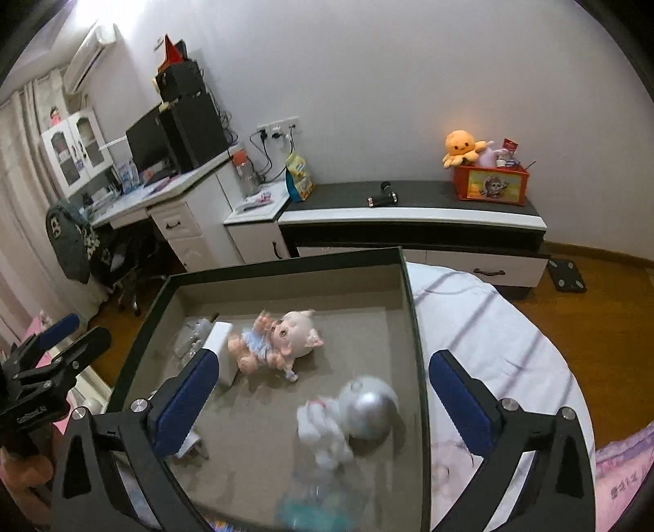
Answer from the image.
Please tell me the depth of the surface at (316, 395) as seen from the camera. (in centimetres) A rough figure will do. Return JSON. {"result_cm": 20}
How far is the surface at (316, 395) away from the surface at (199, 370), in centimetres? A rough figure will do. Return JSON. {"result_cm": 13}
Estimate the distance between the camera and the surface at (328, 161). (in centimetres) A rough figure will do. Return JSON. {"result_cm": 120}
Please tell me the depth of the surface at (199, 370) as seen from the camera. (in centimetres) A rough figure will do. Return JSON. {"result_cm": 9}
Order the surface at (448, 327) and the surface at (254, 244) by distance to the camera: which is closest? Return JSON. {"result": "surface at (448, 327)"}
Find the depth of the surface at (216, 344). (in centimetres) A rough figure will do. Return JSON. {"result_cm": 21}
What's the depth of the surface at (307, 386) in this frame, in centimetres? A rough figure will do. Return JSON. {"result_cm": 21}
